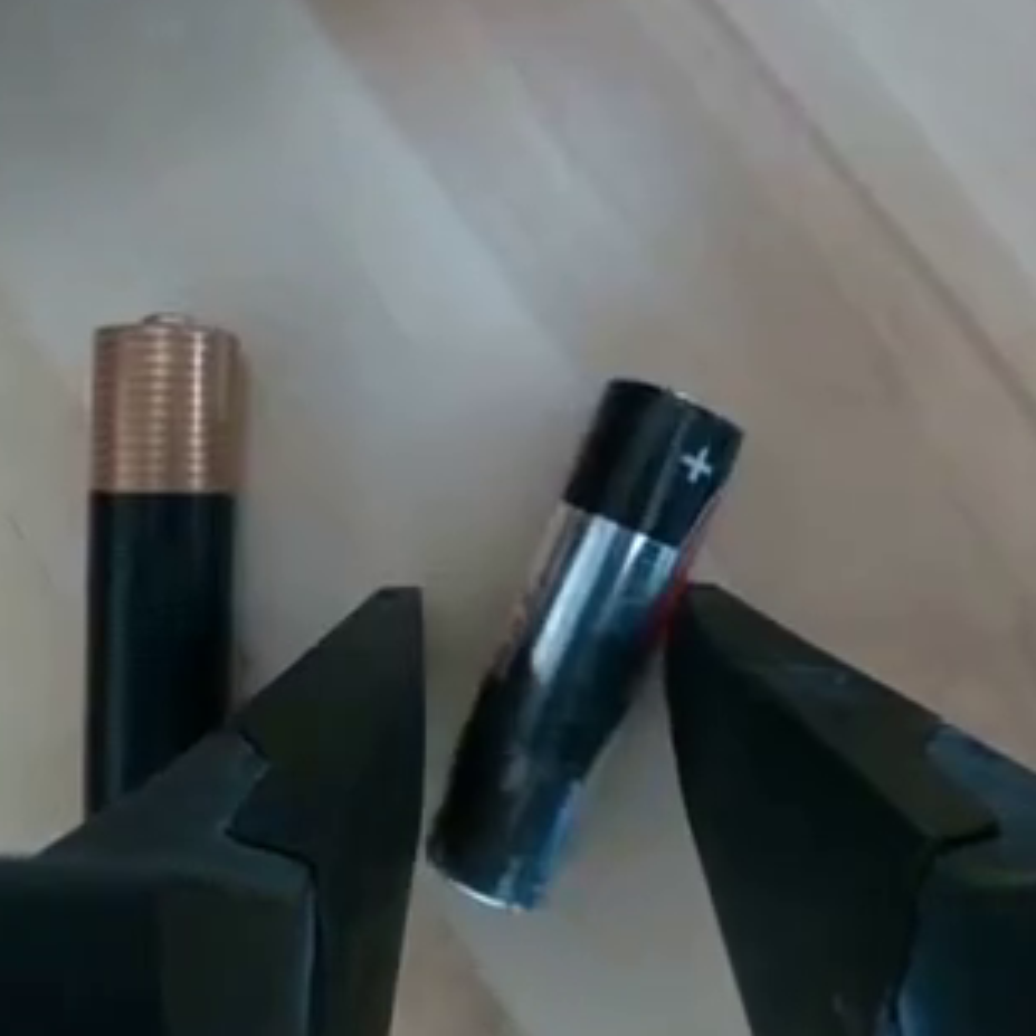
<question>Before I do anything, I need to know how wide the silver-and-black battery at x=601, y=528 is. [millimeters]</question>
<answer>Around 13 mm</answer>
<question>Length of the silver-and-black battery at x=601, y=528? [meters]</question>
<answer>Around 0.051 m</answer>
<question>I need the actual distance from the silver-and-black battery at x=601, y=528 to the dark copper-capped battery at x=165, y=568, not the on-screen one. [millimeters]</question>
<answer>Around 41 mm</answer>
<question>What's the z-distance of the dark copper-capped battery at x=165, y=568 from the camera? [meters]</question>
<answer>Around 0.101 m</answer>
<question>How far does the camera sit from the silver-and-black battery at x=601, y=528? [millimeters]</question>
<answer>Around 102 mm</answer>
